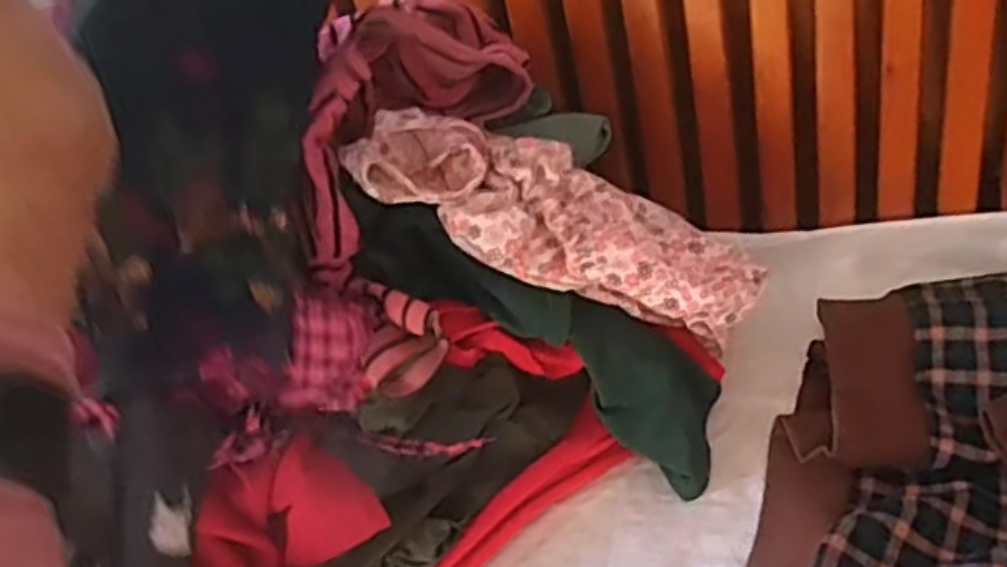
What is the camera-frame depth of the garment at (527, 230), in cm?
59.0
